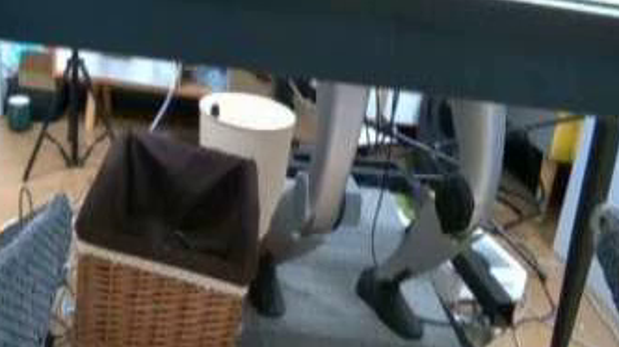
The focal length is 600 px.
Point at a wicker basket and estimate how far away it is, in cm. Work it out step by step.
Location: (153, 320)
Edge pixels: (76, 297), (235, 343)
Apparent size = √((235 - 76)² + (343 - 297)²) = 166 px
Actual size ≈ 28.8 cm
Depth = focal length × actual size / apparent size = 600 × 28.8 / 166 = 104.1 cm
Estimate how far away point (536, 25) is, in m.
0.292
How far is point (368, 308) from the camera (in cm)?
142.5
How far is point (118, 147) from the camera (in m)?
1.275
